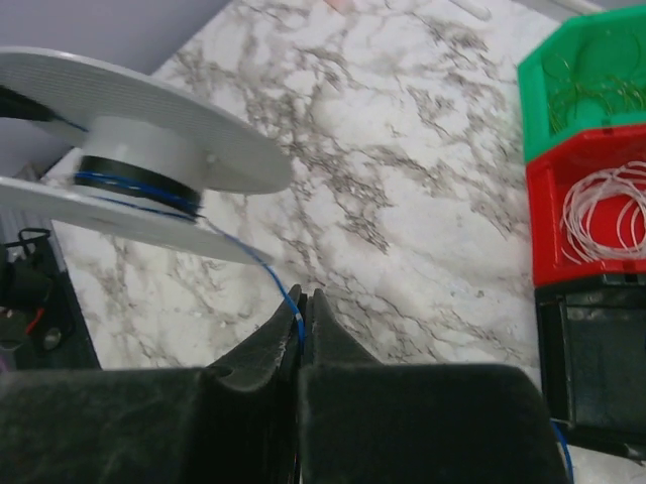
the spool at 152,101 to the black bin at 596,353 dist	38 centimeters
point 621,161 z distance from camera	34 centimeters
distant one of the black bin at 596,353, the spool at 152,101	the black bin
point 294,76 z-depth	57 centimeters
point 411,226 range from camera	43 centimeters
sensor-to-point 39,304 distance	58 centimeters
